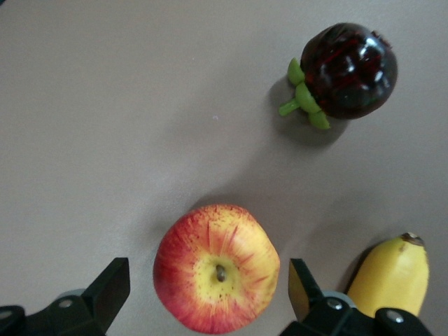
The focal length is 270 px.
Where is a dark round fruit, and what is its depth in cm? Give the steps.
Position in the image: (347, 62)
Edges: (329, 27), (371, 111)
Size in pixels = √((371 - 329)² + (111 - 27)²) = 94 px
True size ≈ 5.9 cm
Depth = focal length × true size / size in pixels = 270 × 5.9 / 94 = 16.9 cm
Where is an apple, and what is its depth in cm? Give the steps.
Position in the image: (217, 262)
Edges: (176, 222), (255, 318)
Size in pixels = √((255 - 176)² + (318 - 222)²) = 124 px
True size ≈ 6.9 cm
Depth = focal length × true size / size in pixels = 270 × 6.9 / 124 = 15.0 cm
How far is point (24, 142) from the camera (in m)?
0.21
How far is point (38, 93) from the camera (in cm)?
21.1
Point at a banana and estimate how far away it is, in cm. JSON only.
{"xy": [390, 279], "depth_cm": 17.7}
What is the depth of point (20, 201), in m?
0.21
